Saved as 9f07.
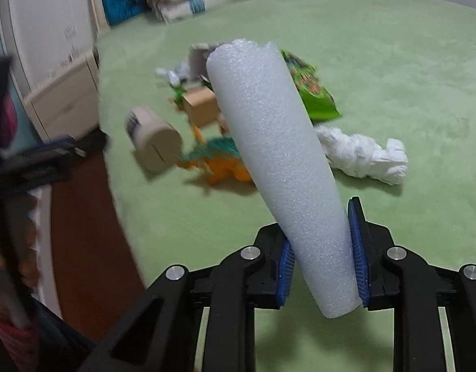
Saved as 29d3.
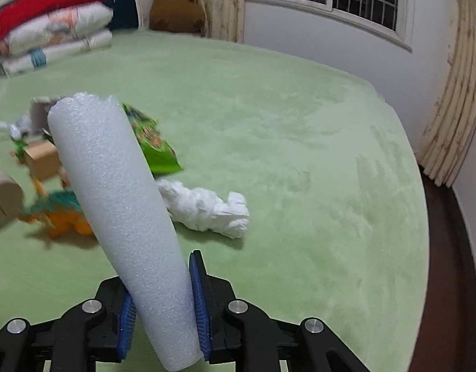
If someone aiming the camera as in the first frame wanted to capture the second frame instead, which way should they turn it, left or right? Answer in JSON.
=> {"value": "right"}
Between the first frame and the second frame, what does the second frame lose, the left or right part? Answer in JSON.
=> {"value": "left"}
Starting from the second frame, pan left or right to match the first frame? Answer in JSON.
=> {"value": "left"}
